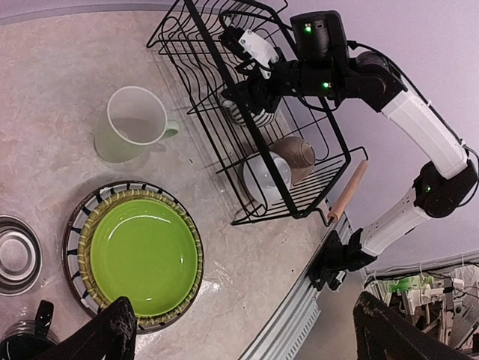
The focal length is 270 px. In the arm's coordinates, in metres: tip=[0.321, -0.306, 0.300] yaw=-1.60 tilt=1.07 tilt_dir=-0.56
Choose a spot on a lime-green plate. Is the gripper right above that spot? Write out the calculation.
Lime-green plate: pixel (144, 254)
Spot straight below the gripper: (100, 288)
Gap right in the image ≈ 0.059 m
Gap up in the image ≈ 0.050 m
Image right, in the arm's axes = (cos(yaw), sin(yaw)) = (cos(-1.60), sin(-1.60)) = (-0.029, -1.000)
Image up, in the arm's axes = (-sin(yaw), cos(yaw)) = (1.000, -0.029)
Move = gap right * image right + gap up * image up = 0.059 * (-0.029, -1.000) + 0.050 * (1.000, -0.029) = (0.048, -0.060) m
New position = tip + move = (0.321, -0.306) + (0.048, -0.060) = (0.369, -0.366) m
Length of the move = sqrt(0.048^2 + (-0.060)^2) = 0.077 m
Lined up (within 0.02 m)? 0.077 >= 0.02, so no
